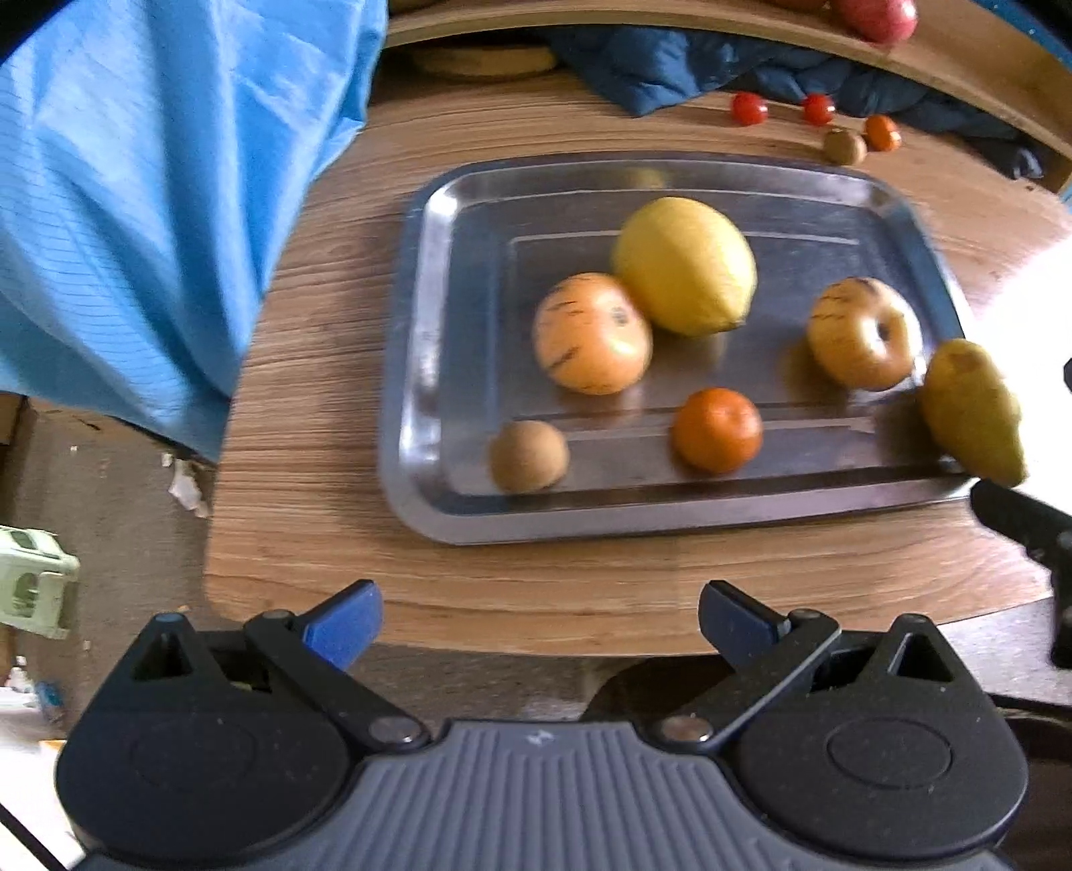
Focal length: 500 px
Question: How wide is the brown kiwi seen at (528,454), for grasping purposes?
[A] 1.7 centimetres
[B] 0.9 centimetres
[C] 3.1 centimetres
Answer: [C]

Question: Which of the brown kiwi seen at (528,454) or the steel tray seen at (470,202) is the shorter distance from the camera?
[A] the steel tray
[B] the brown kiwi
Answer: [B]

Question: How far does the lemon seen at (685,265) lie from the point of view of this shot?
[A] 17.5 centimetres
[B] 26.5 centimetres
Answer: [A]

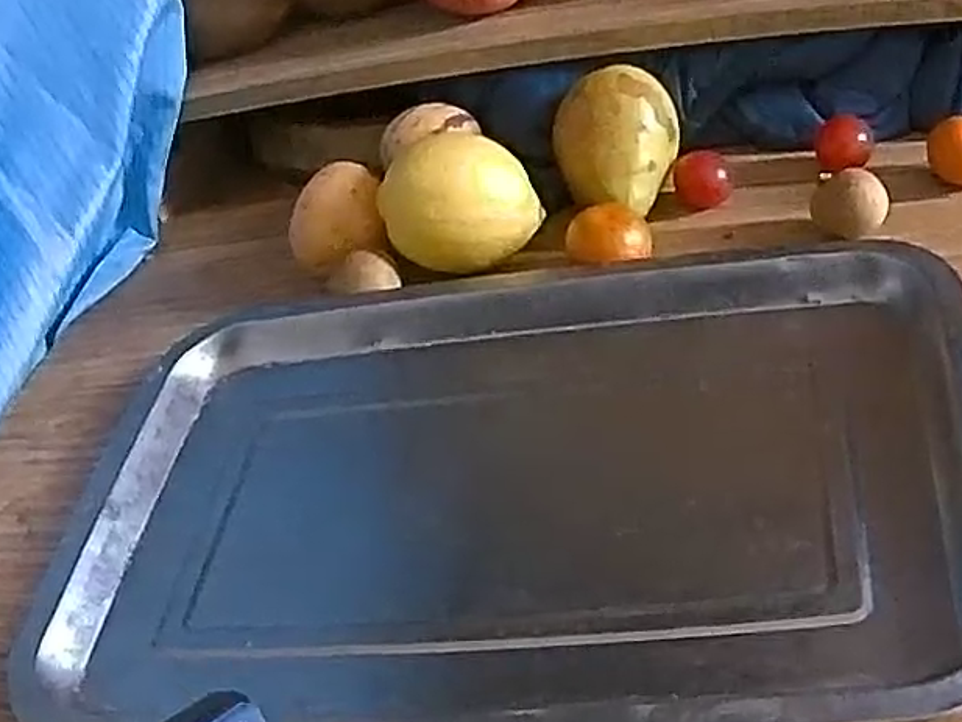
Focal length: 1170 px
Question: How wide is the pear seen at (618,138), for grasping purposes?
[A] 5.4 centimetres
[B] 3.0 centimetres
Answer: [A]

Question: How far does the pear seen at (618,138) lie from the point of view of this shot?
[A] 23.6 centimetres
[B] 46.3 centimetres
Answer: [B]

